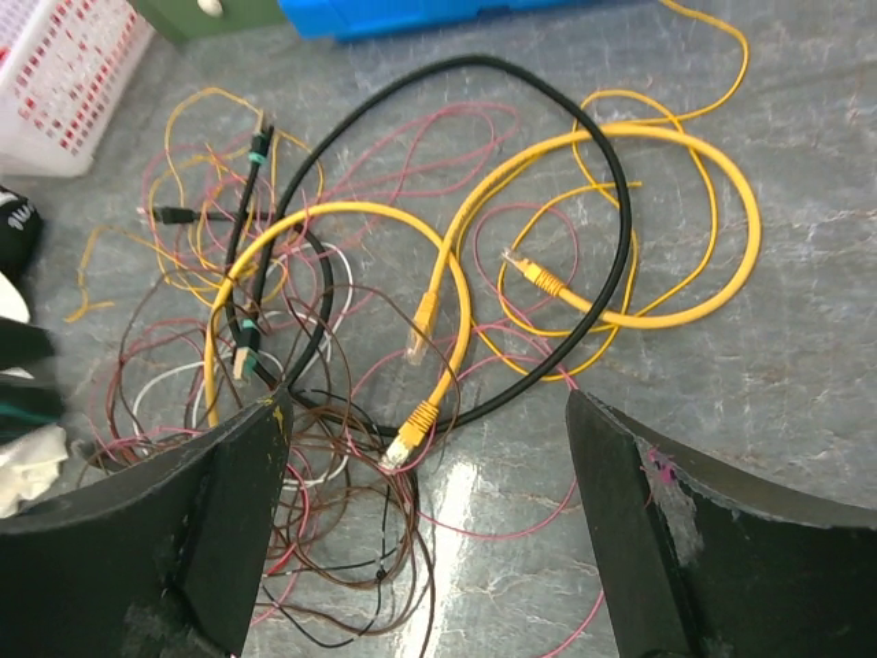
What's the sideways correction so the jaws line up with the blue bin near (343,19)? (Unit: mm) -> Roughly 66 mm to the left.
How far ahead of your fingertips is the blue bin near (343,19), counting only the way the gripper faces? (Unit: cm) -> Still 36.4 cm.
